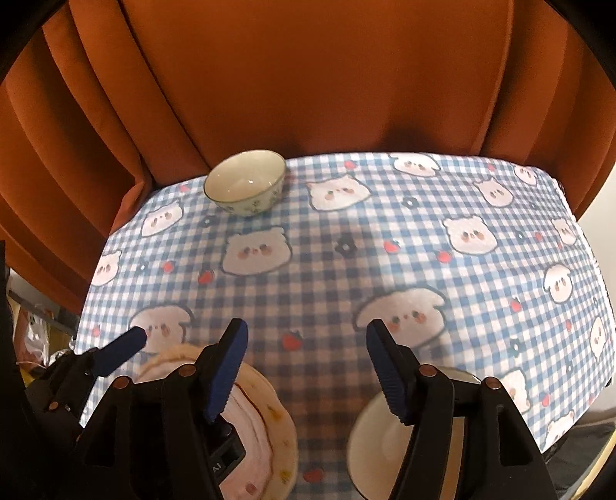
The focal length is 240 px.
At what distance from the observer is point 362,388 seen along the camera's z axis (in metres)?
0.23

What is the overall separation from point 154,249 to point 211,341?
0.699ft

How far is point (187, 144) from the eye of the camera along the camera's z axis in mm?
368

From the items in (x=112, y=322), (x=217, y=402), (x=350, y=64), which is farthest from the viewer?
(x=112, y=322)

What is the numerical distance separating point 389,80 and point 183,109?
34.8cm

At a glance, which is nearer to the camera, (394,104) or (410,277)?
(410,277)

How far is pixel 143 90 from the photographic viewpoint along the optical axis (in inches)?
9.22

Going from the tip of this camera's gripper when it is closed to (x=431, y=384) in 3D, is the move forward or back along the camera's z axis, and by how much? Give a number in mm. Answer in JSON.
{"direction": "back", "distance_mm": 62}

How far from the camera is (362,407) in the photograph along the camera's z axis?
214mm

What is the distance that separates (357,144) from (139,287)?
1.546 ft

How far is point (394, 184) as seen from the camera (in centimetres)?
37.8

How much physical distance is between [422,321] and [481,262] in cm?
14.3

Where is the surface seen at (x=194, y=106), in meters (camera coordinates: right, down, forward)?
(-0.189, -0.266, 0.303)

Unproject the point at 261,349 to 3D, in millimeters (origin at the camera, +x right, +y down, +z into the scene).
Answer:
(-52, 98, 258)

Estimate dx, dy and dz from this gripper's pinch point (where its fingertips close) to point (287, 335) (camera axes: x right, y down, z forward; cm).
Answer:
(-2.3, 4.6, 13.6)

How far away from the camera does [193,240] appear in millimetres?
356

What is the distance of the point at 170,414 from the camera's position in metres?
0.05

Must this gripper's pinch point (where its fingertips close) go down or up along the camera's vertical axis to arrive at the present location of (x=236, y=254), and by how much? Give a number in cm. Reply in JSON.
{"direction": "up", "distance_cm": 5.1}

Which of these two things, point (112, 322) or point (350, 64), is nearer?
point (350, 64)

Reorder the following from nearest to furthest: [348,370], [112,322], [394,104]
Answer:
[348,370] < [112,322] < [394,104]

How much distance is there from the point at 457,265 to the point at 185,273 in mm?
397

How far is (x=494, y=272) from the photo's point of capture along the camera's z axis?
0.27m

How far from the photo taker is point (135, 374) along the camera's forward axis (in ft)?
0.80

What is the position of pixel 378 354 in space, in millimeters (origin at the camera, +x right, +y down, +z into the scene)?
(32, 40, 98)

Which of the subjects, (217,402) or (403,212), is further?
(403,212)

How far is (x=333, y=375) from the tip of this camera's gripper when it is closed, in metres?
0.14

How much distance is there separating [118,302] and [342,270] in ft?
1.23
